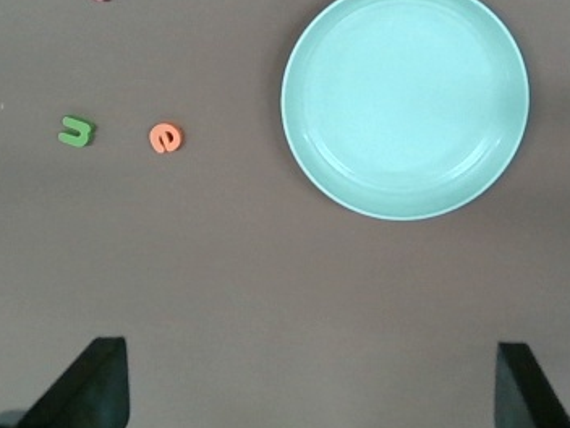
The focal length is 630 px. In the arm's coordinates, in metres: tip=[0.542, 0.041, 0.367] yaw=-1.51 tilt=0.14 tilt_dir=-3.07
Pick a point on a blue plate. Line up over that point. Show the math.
Blue plate: at (407, 93)
Spot straight below the gripper: (339, 87)
Offset right in the image ≈ 0.056 m
Offset up in the image ≈ -0.005 m
Image right, in the arm's axes = (cos(yaw), sin(yaw)) = (cos(-1.51), sin(-1.51)) = (0.061, -0.998)
Image up, in the arm's axes = (-sin(yaw), cos(yaw)) = (0.998, 0.061)
Move = offset right × image right + offset up × image up = 0.056 × (0.061, -0.998) + (-0.005) × (0.998, 0.061) = (-0.002, -0.056) m
Target = tip + move = (0.542, 0.041) + (-0.002, -0.056) = (0.540, -0.015) m
Distance to move = √((-0.002)² + (-0.056)²) = 0.056 m
Already lined up (within 0.02 m)? 0.056 ≥ 0.02, so no
